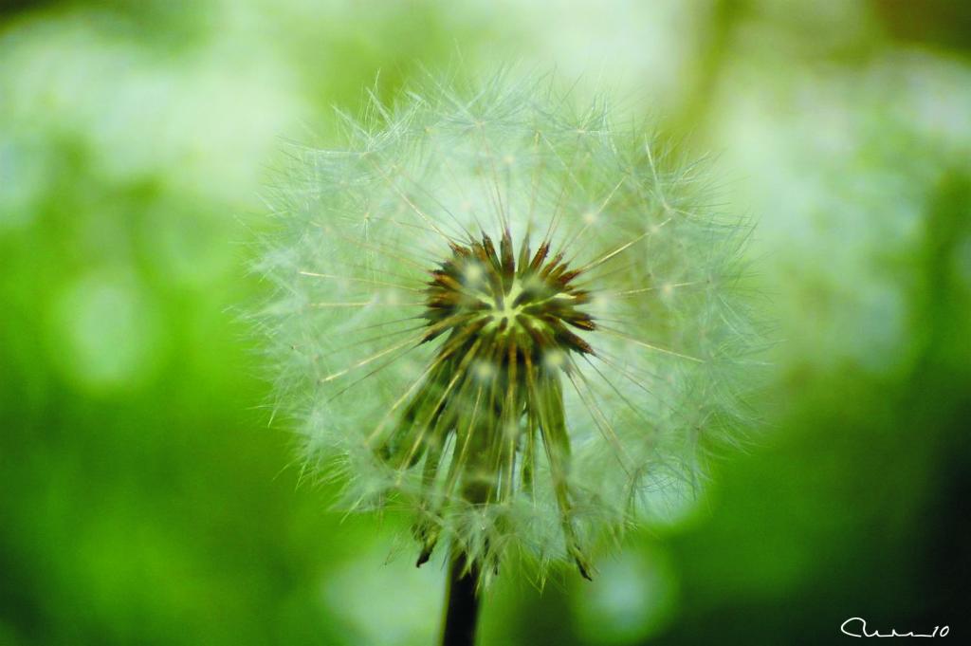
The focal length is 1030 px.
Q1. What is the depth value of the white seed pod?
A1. 8.2 centimeters

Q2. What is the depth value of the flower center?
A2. 8.3 centimeters

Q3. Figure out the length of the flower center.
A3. 1.4 centimeters

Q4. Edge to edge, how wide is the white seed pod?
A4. 4.4 centimeters

